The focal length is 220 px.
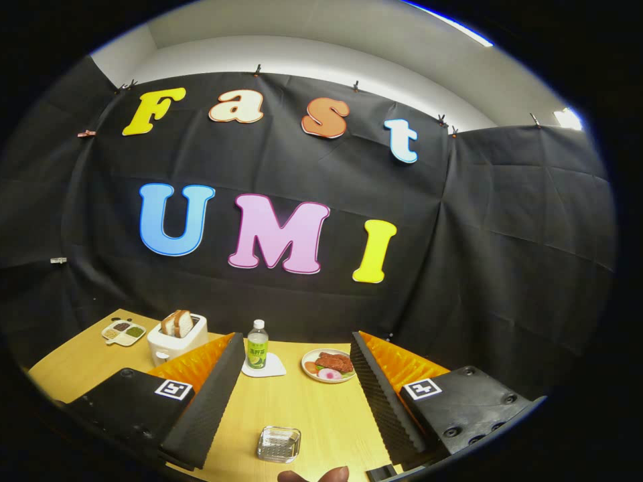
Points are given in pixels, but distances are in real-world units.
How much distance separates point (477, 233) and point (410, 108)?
2.540 feet

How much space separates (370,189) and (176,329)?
89.3 centimetres

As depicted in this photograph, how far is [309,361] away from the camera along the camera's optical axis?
0.651 m

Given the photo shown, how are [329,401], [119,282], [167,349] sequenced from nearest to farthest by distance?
[167,349] < [329,401] < [119,282]

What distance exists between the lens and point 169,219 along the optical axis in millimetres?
704

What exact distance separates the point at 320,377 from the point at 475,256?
81.1 cm

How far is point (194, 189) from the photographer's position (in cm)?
71.5

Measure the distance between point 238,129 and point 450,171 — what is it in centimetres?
100.3

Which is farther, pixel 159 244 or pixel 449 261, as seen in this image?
pixel 449 261

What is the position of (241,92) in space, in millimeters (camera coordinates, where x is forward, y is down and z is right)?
(694, -749, -322)

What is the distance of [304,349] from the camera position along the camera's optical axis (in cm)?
75.6

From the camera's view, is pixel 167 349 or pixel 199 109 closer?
pixel 167 349

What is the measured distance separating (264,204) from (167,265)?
484 mm

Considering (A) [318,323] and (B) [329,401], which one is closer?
(B) [329,401]

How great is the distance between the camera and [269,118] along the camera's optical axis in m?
0.742

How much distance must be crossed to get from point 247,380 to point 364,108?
50.37 inches

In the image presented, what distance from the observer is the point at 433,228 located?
3.119 feet

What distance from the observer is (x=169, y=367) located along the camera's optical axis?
74mm

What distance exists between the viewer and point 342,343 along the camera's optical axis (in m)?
0.872

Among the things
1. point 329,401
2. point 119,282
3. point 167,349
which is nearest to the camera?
point 167,349

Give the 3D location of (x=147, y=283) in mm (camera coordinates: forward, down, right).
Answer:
(699, 201, -734)

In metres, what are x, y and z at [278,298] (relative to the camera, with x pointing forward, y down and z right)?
(0.826, 0.259, -0.168)

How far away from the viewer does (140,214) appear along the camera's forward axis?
66.9 centimetres
